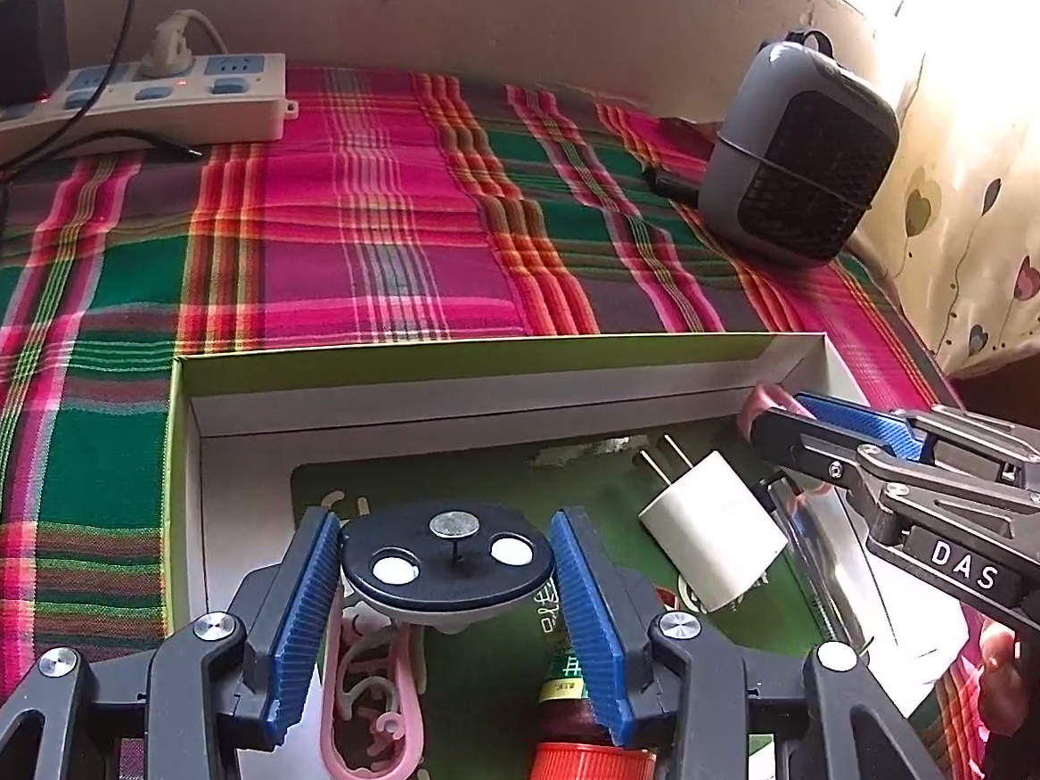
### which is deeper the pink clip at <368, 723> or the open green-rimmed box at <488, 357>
I think the open green-rimmed box.

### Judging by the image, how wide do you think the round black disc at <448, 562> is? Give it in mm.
I'd estimate 44 millimetres.

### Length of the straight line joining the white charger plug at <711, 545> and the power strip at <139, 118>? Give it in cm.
Looks like 30.2 centimetres.

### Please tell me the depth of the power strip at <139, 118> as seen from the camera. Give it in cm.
The camera is 22.3 centimetres from the power strip at <139, 118>.

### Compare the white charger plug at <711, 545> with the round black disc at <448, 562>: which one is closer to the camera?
The round black disc is the nearer one.

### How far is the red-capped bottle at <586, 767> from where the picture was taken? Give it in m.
I'd estimate 0.089 metres.

